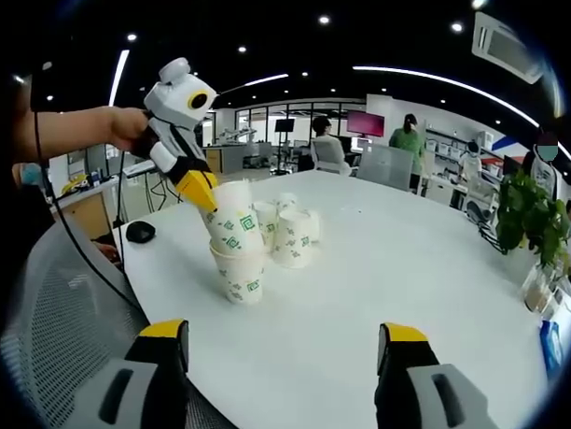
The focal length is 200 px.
range to the surface at (397, 186): 4.5 feet
range to the surface at (196, 367): 0.5 feet
range to the surface at (270, 113): 17.5 feet
range to the surface at (302, 371): 0.5 feet
range to the surface at (376, 73): 10.6 feet
range to the surface at (324, 166): 7.9 feet
measured depth of the surface at (173, 213): 1.8 feet
